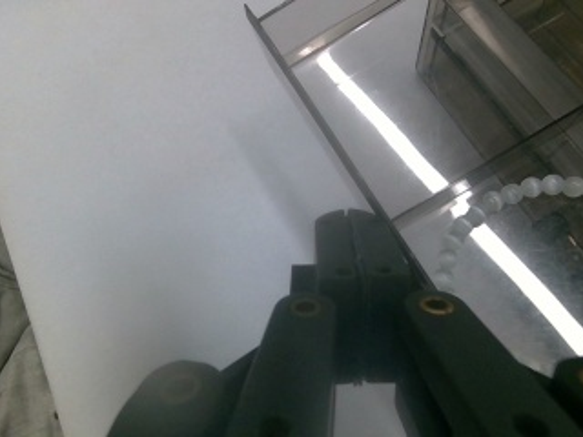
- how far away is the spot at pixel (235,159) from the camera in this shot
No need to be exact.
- 22 centimetres
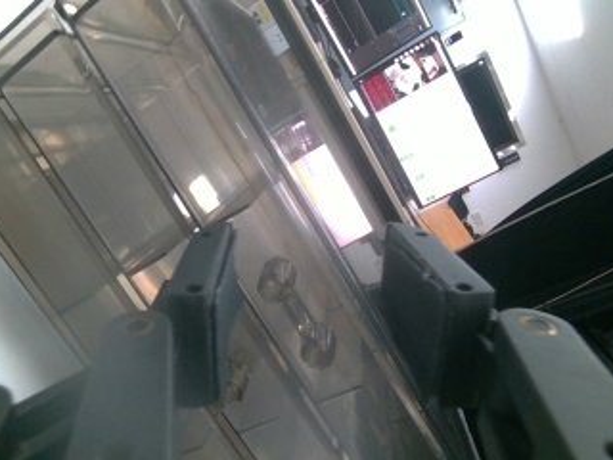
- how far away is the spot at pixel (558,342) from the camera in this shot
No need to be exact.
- 6 centimetres
